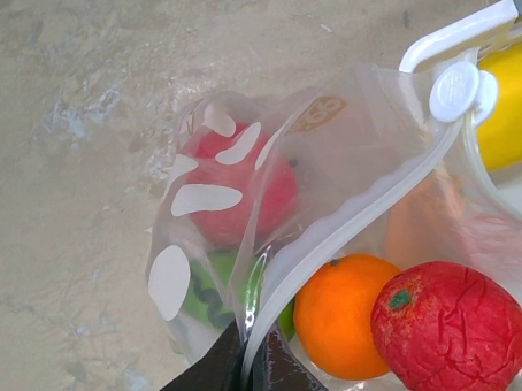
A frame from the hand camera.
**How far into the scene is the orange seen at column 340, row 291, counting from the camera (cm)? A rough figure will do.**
approx. 26 cm

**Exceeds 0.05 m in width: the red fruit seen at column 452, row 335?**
yep

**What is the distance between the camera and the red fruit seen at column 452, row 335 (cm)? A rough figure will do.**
approx. 20 cm

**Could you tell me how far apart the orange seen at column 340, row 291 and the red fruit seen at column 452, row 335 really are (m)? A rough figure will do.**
approx. 0.07 m

